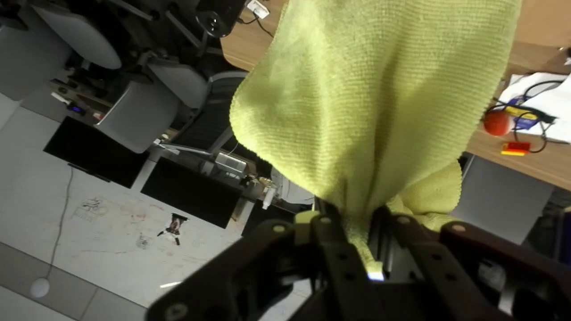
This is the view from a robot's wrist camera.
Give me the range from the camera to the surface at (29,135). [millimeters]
The depth is 3360 mm.
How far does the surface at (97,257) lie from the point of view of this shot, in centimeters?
Looks like 319.4 cm.
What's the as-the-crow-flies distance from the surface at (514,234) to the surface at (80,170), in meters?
Approximately 3.603 m.
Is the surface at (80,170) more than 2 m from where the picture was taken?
yes
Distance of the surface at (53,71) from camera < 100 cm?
no
